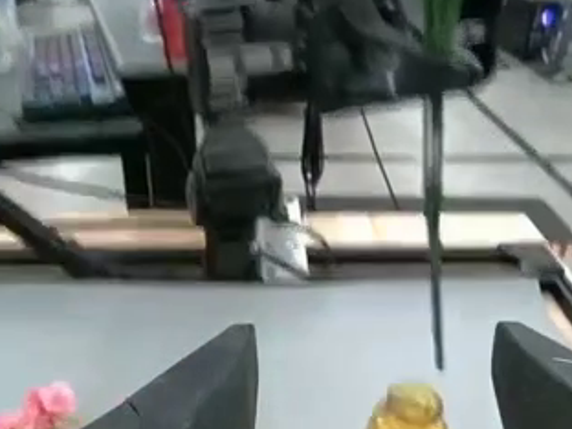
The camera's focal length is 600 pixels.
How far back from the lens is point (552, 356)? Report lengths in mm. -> 86 mm.
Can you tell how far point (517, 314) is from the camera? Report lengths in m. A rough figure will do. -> 0.62 m.
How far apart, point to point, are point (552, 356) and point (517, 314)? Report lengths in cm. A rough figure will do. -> 58 cm.
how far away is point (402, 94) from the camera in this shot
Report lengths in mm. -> 284 mm.
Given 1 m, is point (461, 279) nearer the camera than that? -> Yes.
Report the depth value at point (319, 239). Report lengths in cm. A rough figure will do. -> 72 cm.
